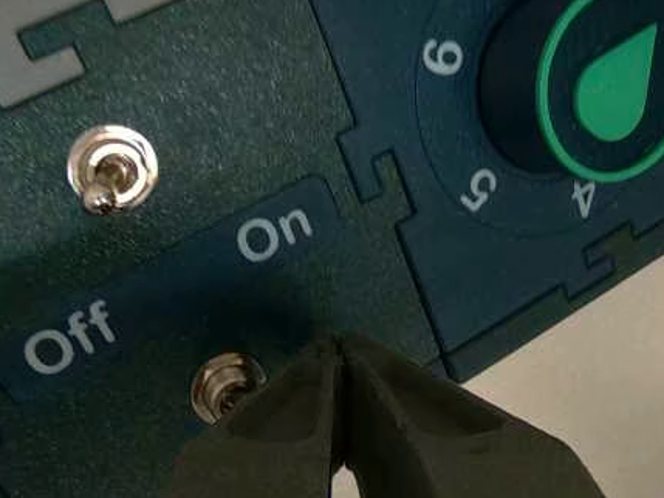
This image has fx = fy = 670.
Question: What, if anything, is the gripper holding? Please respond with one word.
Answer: Nothing

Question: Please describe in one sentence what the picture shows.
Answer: The picture shows a dark gripper in front of a dark green and blue panel that has two metal toggle switches, the labels "Off" and "On", and a numbered dial with a green pointer.

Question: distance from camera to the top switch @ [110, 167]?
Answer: Around 12.5 centimeters

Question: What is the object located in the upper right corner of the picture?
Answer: A dial knob with a green pointer

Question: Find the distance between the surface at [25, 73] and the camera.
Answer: Around 11.6 centimeters

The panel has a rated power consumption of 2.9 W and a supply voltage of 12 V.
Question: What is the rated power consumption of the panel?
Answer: 2.9 W

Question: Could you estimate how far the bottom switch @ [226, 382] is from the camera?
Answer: Around 14.3 centimeters

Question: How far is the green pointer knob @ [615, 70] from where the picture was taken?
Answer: Around 14.2 centimeters

